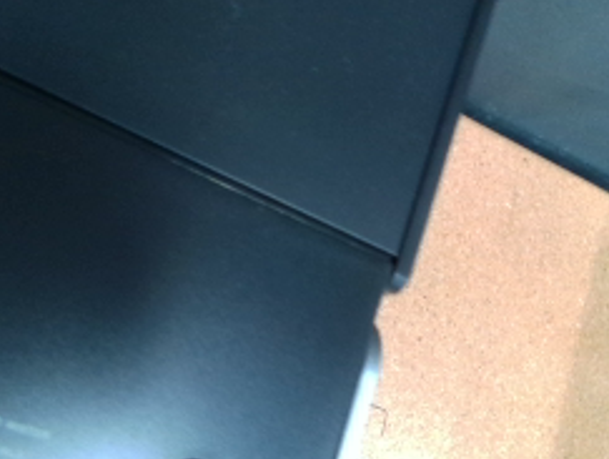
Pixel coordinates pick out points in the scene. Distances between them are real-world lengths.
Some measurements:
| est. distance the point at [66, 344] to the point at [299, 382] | 5.2 centimetres. |
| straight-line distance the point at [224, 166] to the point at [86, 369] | 5.3 centimetres. |
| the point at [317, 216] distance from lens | 18.1 centimetres. |
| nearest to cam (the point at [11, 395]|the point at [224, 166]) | The point at [11, 395]. |
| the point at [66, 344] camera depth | 15.3 centimetres. |
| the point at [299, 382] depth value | 17.3 centimetres. |
